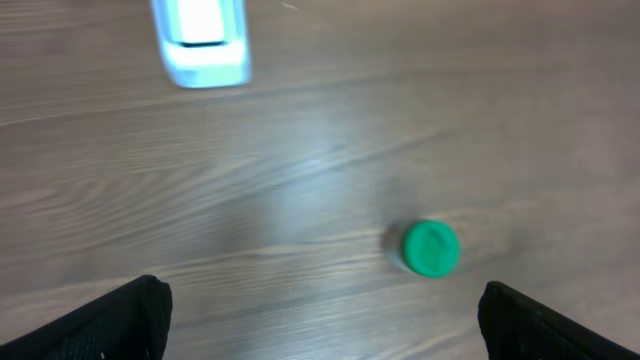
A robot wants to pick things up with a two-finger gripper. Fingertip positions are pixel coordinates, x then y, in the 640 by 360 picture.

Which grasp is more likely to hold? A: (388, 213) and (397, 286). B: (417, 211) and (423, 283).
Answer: B

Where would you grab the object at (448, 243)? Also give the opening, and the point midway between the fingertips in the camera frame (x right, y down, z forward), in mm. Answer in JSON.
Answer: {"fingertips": [[416, 282], [425, 212]], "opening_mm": 87, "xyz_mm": [124, 83, 405]}

